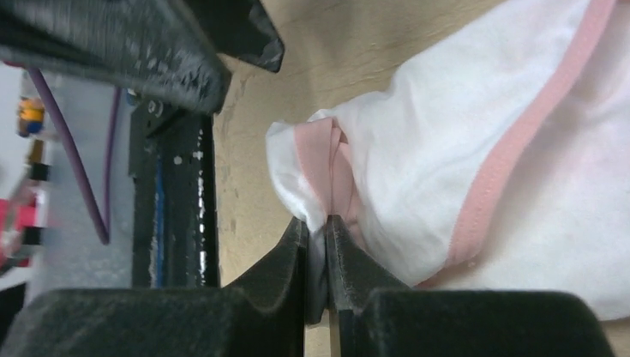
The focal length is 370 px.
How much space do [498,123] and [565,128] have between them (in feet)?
0.056

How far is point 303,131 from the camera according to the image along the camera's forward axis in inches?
5.65

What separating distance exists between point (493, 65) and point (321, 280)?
0.270ft

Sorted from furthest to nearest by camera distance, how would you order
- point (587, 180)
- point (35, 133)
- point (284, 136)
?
point (35, 133)
point (284, 136)
point (587, 180)

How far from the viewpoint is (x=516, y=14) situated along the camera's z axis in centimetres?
11.2

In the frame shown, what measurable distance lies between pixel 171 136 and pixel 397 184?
9.03 inches

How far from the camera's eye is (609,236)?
91 millimetres

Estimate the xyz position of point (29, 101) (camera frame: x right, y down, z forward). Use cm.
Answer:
(-46.5, -12.5, 61.1)

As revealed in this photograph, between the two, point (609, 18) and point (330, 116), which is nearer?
point (609, 18)

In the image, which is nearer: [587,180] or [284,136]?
[587,180]

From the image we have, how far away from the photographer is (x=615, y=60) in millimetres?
96

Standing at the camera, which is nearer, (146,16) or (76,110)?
(146,16)

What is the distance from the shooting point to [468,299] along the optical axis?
0.033m

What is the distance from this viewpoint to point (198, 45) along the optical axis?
0.316 feet

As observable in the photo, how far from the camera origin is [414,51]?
5.81 inches

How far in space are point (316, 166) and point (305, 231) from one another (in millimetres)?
30

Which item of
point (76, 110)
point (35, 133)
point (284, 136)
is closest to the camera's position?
point (284, 136)

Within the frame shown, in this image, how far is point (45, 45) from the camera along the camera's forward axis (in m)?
0.101

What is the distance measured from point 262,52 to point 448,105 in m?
0.084

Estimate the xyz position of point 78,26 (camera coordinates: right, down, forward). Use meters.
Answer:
(-0.061, -0.039, 0.097)

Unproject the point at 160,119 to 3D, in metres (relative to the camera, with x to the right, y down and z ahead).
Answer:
(-0.123, -0.047, 0.298)

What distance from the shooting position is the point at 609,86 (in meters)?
0.096
